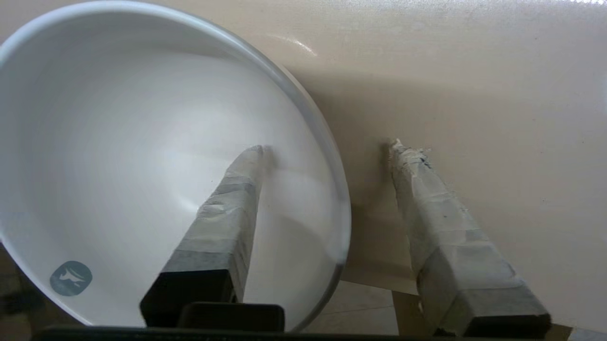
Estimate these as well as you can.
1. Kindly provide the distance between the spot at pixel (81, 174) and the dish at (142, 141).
around 32 millimetres
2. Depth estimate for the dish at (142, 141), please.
around 154 millimetres
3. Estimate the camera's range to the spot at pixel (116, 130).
around 149 millimetres
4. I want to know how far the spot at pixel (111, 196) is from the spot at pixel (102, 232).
around 19 millimetres
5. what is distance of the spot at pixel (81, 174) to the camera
around 148 millimetres
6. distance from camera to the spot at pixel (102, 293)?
around 144 millimetres
